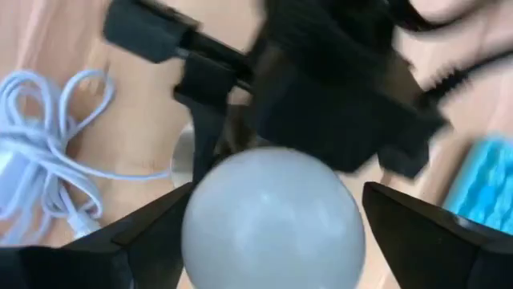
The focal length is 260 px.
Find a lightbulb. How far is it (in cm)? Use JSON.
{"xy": [272, 217], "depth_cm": 7.1}
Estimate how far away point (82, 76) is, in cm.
18.6
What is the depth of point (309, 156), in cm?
8.0
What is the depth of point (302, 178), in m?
0.07
